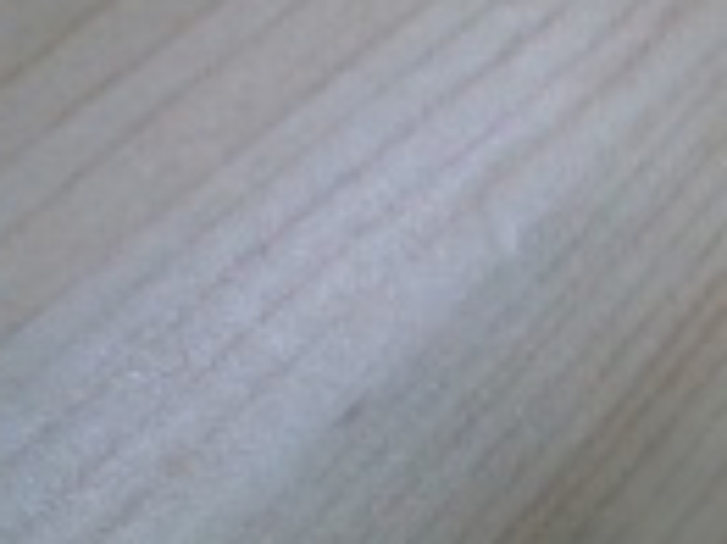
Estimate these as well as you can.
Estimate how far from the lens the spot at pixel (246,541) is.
approximately 12 cm
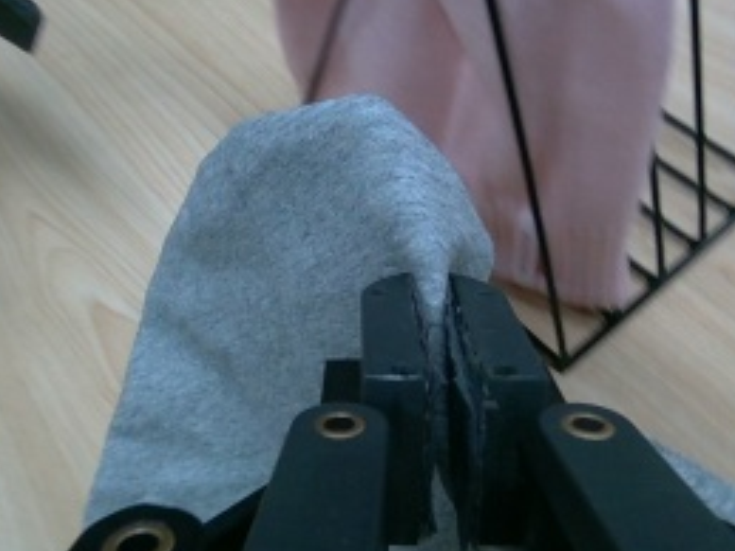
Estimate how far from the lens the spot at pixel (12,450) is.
approximately 24 cm
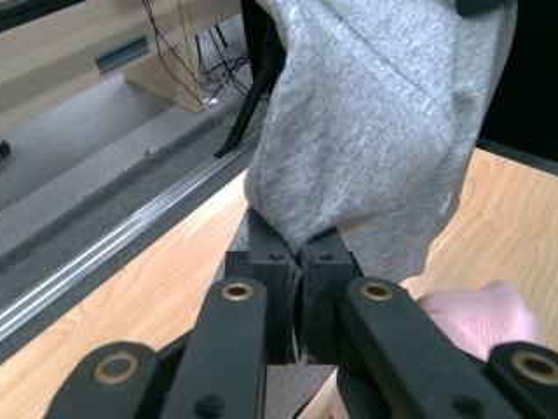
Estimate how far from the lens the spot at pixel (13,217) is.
approximately 125 cm
